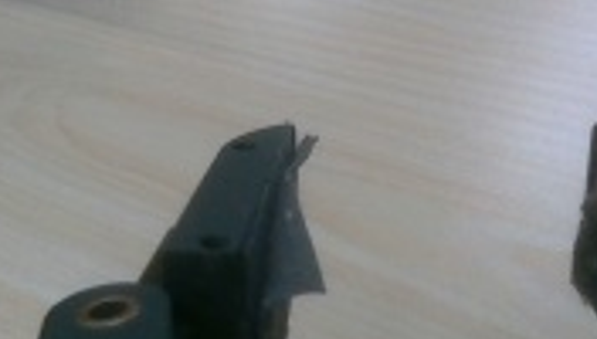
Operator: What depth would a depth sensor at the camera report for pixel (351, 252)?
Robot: 19.3 centimeters.
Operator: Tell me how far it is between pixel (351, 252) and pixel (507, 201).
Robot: 4.7 centimeters.
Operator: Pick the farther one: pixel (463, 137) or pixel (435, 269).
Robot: Pixel (463, 137).
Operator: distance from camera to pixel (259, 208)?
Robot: 8.2 centimeters.
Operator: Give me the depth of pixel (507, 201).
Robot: 20.3 centimeters.
